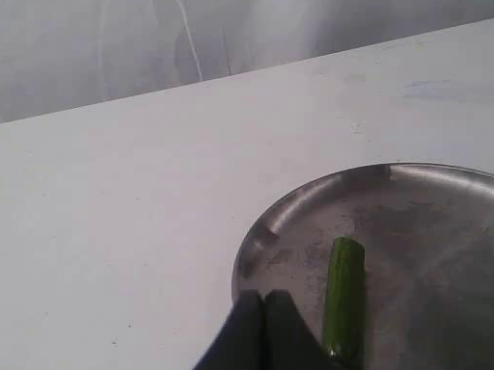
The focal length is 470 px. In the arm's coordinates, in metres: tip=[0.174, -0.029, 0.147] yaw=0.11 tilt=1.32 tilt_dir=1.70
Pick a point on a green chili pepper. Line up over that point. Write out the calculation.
Green chili pepper: pixel (344, 297)
Spot straight below the gripper: below the image
Offset right in the image ~ 0.042 m
Offset up in the image ~ 0.123 m
Image right, in the arm's axes = (cos(yaw), sin(yaw)) = (cos(0.11), sin(0.11)) = (0.994, 0.110)
Image up, in the arm's axes = (-sin(yaw), cos(yaw)) = (-0.110, 0.994)
Move = offset right * image right + offset up * image up = 0.042 * (0.994, 0.110) + 0.123 * (-0.110, 0.994) = (0.028, 0.127) m
Target = tip + move = (0.174, -0.029) + (0.028, 0.127) = (0.202, 0.098) m
Length of the move = sqrt(0.028**2 + 0.127**2) = 0.130 m
Lined up already (within 0.02 m)? 0.130 >= 0.02, so no
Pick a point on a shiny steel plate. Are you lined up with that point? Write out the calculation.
Shiny steel plate: pixel (451, 230)
Spot straight below the gripper: below the image
Offset right in the image ~ 0.130 m
Offset up in the image ~ 0.194 m
Image right, in the arm's axes = (cos(yaw), sin(yaw)) = (cos(0.11), sin(0.11)) = (0.994, 0.110)
Image up, in the arm's axes = (-sin(yaw), cos(yaw)) = (-0.110, 0.994)
Move = offset right * image right + offset up * image up = 0.130 * (0.994, 0.110) + 0.194 * (-0.110, 0.994) = (0.108, 0.207) m
Target = tip + move = (0.174, -0.029) + (0.108, 0.207) = (0.282, 0.178) m
Length of the move = sqrt(0.108**2 + 0.207**2) = 0.233 m
Lined up (within 0.02 m)? 0.233 >= 0.02, so no
